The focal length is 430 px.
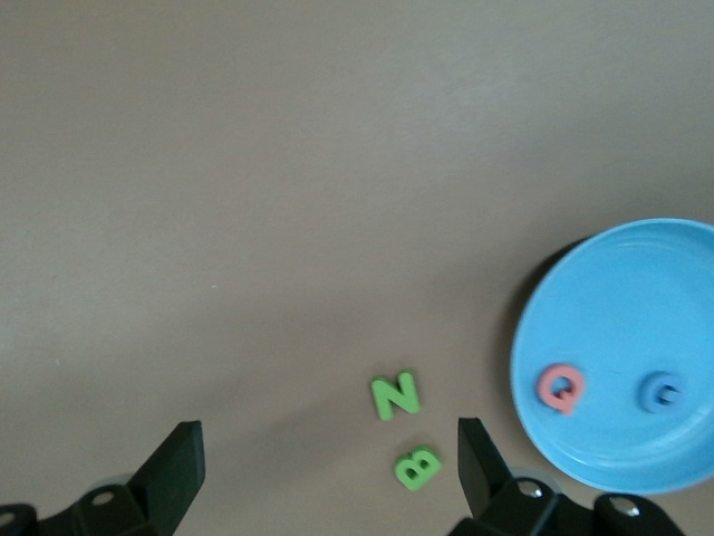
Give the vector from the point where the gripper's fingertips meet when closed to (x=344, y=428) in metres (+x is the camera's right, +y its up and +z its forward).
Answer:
(-0.001, -0.059, 0.159)

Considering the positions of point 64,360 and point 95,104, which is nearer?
point 95,104

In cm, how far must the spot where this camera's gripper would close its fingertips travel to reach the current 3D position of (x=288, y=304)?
15.6

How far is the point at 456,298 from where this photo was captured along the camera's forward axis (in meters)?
0.313

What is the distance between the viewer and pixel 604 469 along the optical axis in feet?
1.042

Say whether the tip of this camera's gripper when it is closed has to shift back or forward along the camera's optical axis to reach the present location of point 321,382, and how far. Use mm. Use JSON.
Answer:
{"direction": "forward", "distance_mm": 154}

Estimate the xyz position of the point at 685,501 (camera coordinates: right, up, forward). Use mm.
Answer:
(258, -184, 340)

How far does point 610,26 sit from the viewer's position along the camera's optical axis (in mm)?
294

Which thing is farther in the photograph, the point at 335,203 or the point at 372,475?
the point at 372,475

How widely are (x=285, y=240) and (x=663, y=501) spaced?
0.358 metres

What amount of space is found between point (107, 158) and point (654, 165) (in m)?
0.384

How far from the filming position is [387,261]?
0.309 meters

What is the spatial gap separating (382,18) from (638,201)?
223 millimetres

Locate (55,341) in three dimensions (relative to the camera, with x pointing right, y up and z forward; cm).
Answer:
(-21.9, -5.1, 30.8)

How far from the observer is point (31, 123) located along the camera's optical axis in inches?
11.39

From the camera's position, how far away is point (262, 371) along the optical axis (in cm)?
31.5

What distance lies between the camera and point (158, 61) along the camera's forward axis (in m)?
0.287

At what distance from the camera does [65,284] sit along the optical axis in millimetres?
303

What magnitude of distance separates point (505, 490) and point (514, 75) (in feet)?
0.910

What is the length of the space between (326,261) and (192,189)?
0.345 ft

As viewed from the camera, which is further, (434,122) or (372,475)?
(372,475)

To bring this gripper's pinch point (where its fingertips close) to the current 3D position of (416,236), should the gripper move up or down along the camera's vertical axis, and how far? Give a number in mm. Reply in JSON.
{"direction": "up", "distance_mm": 84}

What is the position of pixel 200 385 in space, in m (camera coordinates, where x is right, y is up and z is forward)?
(-0.117, -0.085, 0.315)

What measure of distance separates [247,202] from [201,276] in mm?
62

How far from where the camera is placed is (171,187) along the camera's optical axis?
0.297 metres
